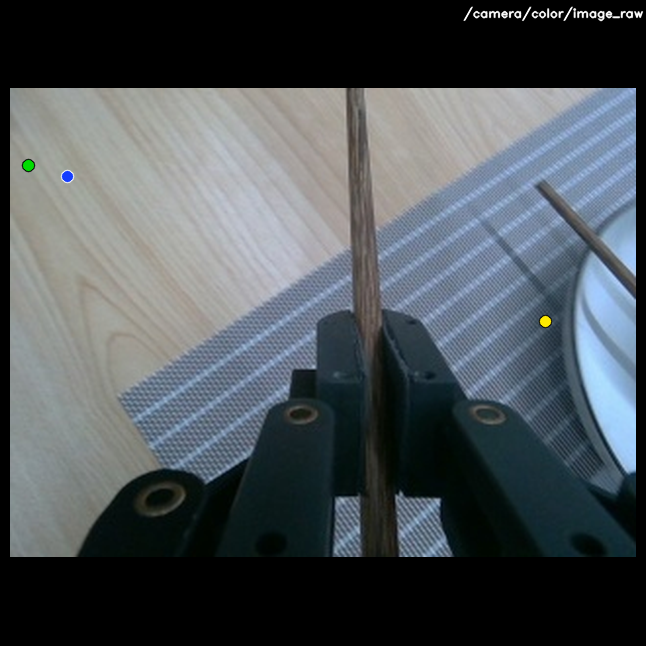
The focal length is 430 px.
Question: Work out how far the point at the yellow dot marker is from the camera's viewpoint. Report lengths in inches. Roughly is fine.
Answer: roughly 8 inches

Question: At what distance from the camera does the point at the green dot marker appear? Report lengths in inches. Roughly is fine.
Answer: roughly 8 inches

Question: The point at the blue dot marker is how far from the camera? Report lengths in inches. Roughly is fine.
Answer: roughly 8 inches

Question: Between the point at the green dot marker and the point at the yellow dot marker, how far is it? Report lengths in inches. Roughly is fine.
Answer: roughly 10 inches

